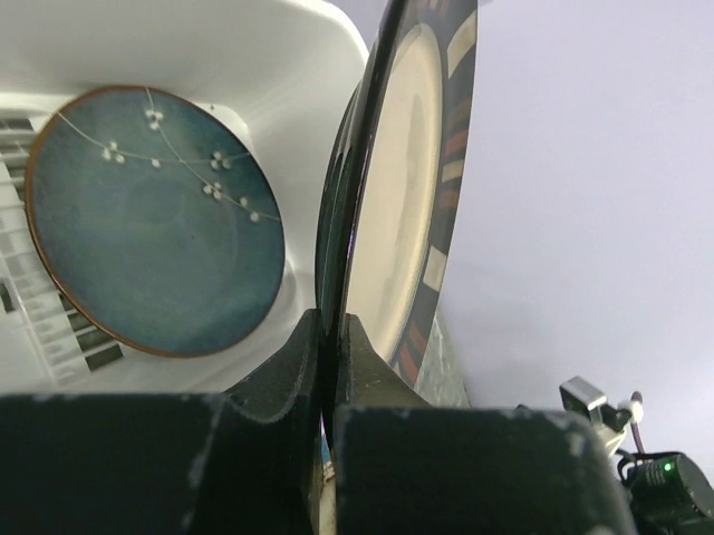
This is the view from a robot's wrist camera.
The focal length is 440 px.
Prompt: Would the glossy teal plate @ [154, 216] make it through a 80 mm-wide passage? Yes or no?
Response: No

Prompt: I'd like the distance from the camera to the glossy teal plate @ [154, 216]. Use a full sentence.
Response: The camera is separated from the glossy teal plate @ [154, 216] by 333 mm.

